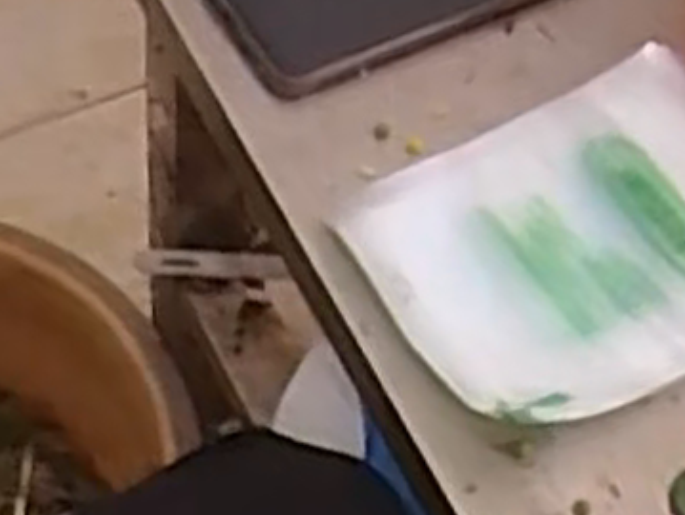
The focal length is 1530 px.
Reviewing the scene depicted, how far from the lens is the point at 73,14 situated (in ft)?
3.978

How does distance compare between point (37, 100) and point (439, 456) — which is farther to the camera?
point (37, 100)

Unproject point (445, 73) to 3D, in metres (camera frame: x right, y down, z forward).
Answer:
(0.039, -0.069, 0.574)

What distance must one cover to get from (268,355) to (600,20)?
27.6cm

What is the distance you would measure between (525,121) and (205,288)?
0.265 m

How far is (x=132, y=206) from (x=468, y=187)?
0.607 m

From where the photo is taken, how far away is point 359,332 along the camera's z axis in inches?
19.80

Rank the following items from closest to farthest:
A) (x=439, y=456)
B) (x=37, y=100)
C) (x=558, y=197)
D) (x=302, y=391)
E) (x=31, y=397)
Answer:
(x=439, y=456)
(x=558, y=197)
(x=302, y=391)
(x=31, y=397)
(x=37, y=100)

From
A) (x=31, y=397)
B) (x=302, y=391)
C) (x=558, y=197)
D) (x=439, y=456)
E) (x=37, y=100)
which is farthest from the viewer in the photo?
(x=37, y=100)

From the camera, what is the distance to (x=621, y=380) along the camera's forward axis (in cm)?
48.3

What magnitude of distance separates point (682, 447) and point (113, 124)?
0.739 meters

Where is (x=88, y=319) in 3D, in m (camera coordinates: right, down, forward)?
(-0.146, 0.035, 0.883)

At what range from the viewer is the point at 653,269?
1.687ft

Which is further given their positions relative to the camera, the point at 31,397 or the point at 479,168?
the point at 31,397

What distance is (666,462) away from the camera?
0.487 meters

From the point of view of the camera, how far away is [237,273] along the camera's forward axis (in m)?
0.773

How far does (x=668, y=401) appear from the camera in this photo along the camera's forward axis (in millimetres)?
495

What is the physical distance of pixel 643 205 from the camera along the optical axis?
0.532 metres

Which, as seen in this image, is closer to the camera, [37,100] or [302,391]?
[302,391]

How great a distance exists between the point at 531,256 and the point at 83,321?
1.408 feet

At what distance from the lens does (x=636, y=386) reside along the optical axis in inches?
19.08

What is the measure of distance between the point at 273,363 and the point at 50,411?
0.712 feet

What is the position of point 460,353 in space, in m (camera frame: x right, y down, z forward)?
(0.037, 0.030, 0.482)
